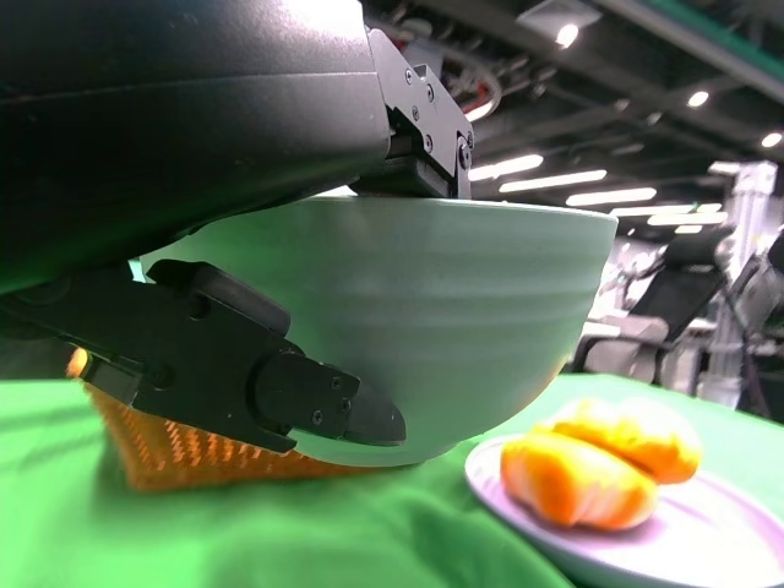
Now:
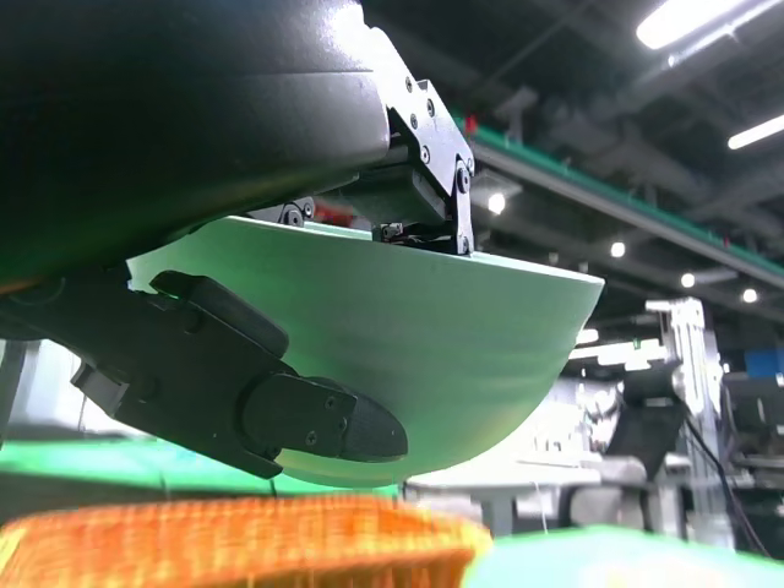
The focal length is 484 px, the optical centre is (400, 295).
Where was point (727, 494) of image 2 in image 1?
[744, 359]
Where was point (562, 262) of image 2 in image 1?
[630, 111]
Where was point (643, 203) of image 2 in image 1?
[744, 43]
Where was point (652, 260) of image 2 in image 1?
[736, 112]
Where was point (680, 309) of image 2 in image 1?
[749, 173]
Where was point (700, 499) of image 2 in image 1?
[716, 361]
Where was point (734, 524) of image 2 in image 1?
[743, 386]
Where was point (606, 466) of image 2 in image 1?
[630, 323]
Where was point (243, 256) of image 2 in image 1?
moved
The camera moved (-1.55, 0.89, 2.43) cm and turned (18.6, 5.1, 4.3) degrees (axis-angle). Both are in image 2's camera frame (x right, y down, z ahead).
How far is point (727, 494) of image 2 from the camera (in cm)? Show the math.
Same point in image 1: (744, 359)
Lens distortion: small
Without the rotation = (744, 359) rotated by (-18.6, -5.1, -4.3) degrees = (720, 496)
Disparity in x = 720 - 727 = -7 px, too small to triangulate
Depth by eye: about 227.1 cm
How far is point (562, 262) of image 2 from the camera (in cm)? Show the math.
Same point in image 1: (630, 111)
Lens distortion: small
Without the rotation = (630, 111) rotated by (-18.6, -5.1, -4.3) degrees = (558, 266)
Disparity in x = 558 - 562 = -4 px, too small to triangulate
Depth by eye: about 527.3 cm
